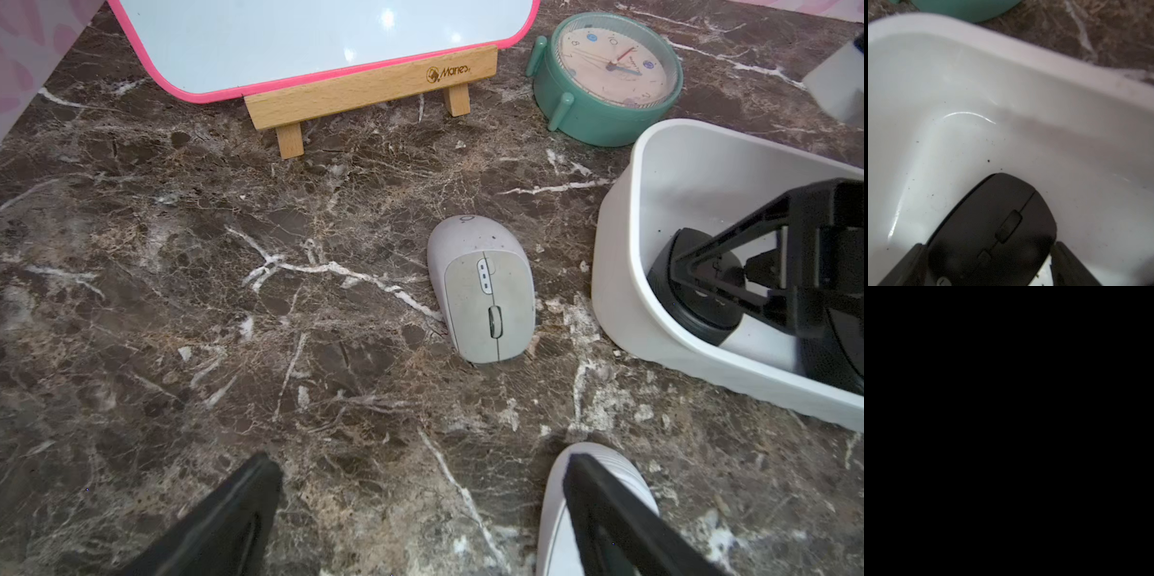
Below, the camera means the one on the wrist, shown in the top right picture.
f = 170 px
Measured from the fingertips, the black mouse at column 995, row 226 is 15 millimeters away.
